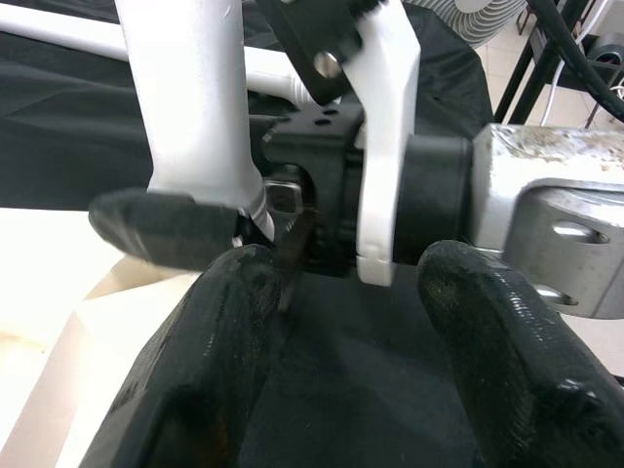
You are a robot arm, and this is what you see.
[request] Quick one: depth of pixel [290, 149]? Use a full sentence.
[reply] In camera coordinates, pixel [290, 149] has a depth of 12.4 centimeters.
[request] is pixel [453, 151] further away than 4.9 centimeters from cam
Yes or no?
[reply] yes
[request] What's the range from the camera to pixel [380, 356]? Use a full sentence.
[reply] Along the camera's viewing axis, pixel [380, 356] is 19.7 centimeters out.
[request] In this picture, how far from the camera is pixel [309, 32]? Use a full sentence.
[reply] In this image, the depth of pixel [309, 32] is roughly 9.4 centimeters.
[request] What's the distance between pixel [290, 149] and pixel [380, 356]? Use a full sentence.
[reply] distance from pixel [290, 149] to pixel [380, 356] is roughly 12.1 centimeters
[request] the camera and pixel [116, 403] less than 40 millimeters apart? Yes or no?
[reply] no
